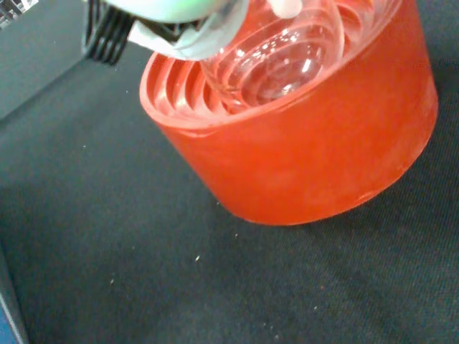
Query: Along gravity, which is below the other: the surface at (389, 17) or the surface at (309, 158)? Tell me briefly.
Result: Of the surface at (389, 17) and the surface at (309, 158), the surface at (309, 158) is lower.
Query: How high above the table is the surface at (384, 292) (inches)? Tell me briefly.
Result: Relative to the table, the height of the surface at (384, 292) is 0.0 in.
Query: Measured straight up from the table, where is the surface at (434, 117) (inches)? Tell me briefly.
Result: Measured up from the table, the surface at (434, 117) is at 0.0 in.
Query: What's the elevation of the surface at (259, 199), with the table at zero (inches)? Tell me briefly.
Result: Measured up from the table, the surface at (259, 199) is at 0.6 in.
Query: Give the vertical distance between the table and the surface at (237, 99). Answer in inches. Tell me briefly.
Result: The surface at (237, 99) is 1.4 in above the table.
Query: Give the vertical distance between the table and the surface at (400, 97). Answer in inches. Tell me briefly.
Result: The surface at (400, 97) is 1.1 in above the table.
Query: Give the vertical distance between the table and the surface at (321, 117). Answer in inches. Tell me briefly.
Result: Measured up from the table, the surface at (321, 117) is at 1.6 in.
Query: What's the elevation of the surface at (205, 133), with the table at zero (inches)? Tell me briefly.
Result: Relative to the table, the height of the surface at (205, 133) is 1.9 in.
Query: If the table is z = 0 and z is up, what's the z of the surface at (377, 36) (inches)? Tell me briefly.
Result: Relative to the table, the height of the surface at (377, 36) is 2.0 in.
